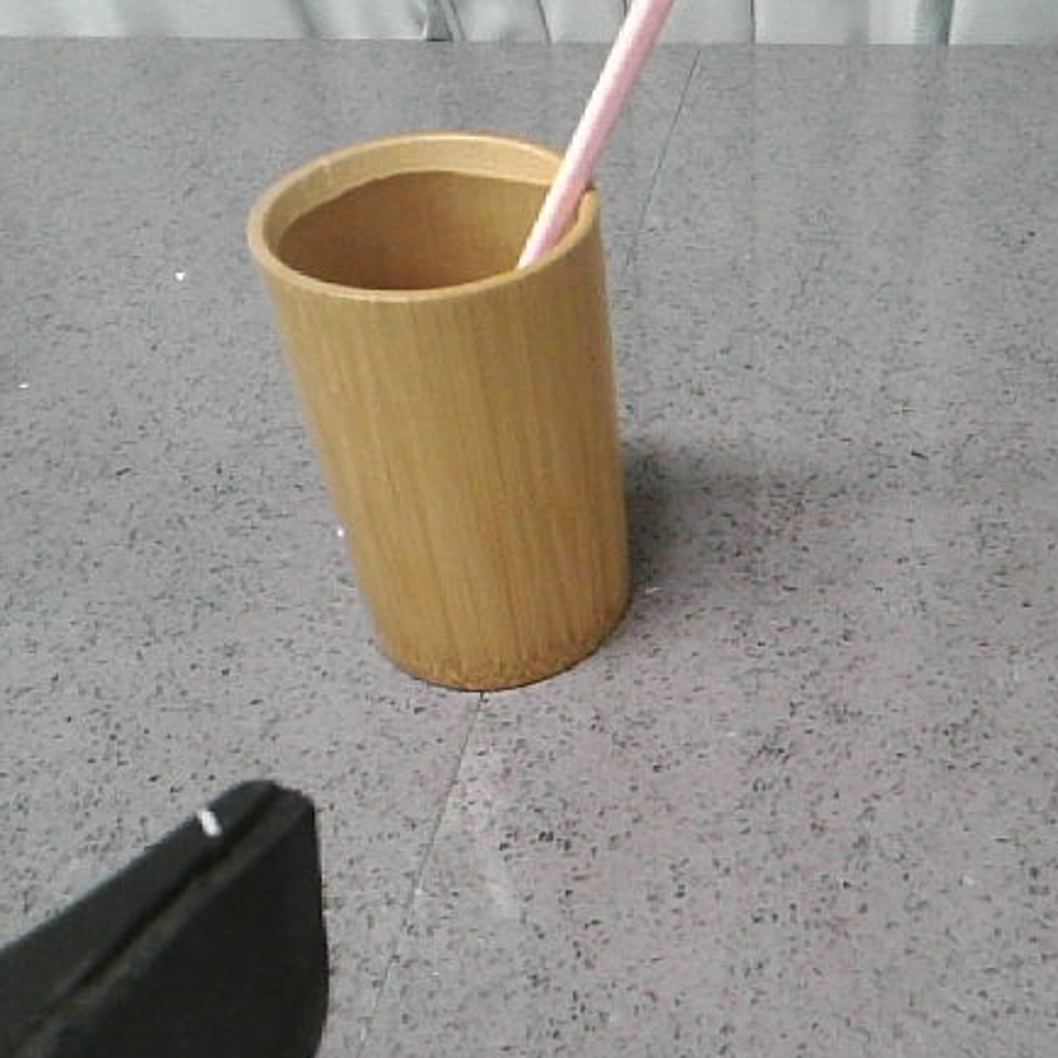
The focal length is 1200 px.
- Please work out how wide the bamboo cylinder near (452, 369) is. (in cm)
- Probably around 7.5 centimetres.
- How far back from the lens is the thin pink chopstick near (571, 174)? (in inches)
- The depth is 11.3 inches.
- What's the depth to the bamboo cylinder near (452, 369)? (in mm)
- Somewhere near 270 millimetres.
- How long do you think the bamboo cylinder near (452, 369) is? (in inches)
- About 5.9 inches.
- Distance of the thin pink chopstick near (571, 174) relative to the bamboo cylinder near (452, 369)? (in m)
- Roughly 0.058 metres in a straight line.
